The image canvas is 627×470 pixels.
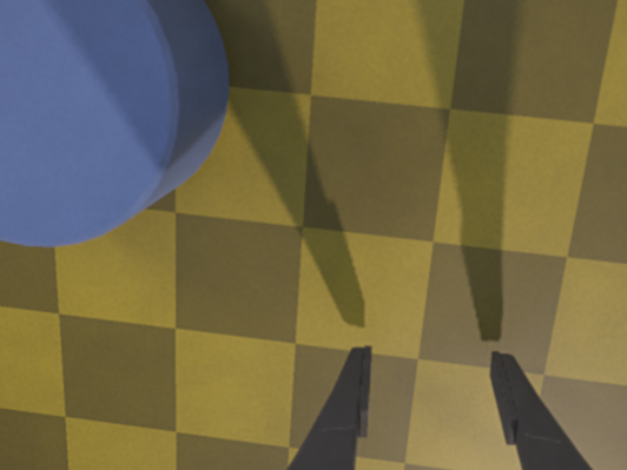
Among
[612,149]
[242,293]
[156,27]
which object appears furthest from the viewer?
[242,293]

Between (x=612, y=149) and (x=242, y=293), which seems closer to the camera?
(x=612, y=149)

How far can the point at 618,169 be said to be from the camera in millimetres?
125

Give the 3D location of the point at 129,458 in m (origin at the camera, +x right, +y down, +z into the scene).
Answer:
(-0.044, 0.054, 0.166)

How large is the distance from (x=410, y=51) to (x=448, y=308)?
5.3cm

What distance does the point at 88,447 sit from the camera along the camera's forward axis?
0.546ft

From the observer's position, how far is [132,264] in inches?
5.86

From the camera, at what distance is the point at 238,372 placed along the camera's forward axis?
15.3cm

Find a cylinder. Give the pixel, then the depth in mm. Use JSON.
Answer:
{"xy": [41, 85], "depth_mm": 108}

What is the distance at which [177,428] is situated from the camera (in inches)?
6.32

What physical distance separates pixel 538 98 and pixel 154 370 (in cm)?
10.2

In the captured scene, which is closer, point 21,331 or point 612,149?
point 612,149

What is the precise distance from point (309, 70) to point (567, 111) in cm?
5.0

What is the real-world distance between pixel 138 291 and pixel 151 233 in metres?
0.014

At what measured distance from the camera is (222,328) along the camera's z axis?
0.150 metres

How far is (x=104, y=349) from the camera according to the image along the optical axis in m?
0.157

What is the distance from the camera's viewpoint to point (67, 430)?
166 mm

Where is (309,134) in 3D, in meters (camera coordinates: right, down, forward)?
(-0.001, -0.020, 0.133)
